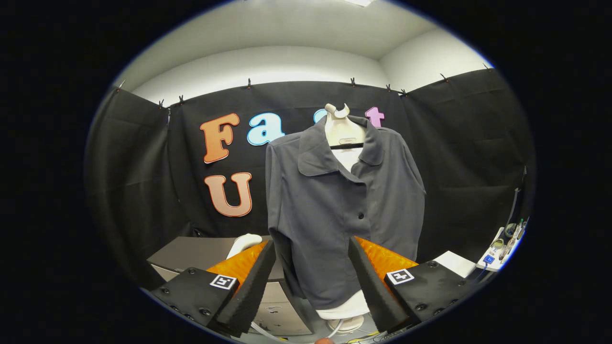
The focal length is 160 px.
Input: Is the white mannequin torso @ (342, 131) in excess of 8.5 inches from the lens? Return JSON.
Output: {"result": true}
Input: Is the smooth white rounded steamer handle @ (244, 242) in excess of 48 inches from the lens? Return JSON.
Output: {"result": false}
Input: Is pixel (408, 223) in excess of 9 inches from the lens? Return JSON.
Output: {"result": true}
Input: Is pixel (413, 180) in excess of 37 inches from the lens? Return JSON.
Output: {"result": false}
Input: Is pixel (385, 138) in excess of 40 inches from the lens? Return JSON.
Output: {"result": false}
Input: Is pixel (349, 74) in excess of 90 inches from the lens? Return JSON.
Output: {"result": false}
